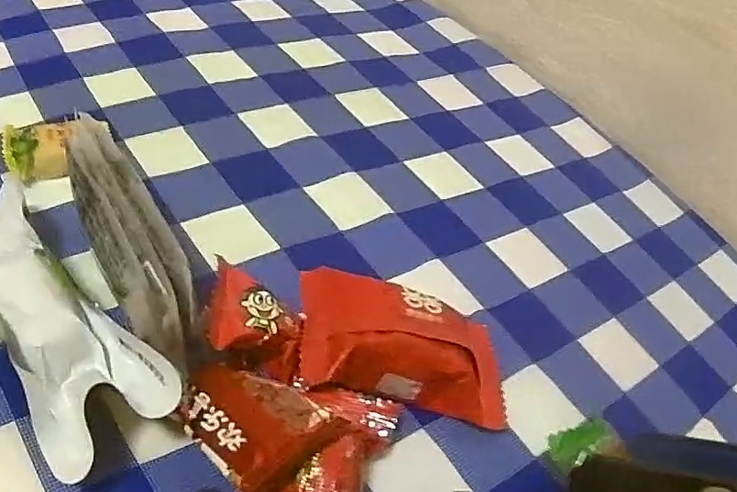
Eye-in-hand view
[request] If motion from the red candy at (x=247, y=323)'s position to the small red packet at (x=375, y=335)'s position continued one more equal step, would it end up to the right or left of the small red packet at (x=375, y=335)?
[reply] right
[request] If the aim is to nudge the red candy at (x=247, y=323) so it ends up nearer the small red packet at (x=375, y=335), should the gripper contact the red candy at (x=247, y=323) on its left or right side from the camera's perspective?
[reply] left
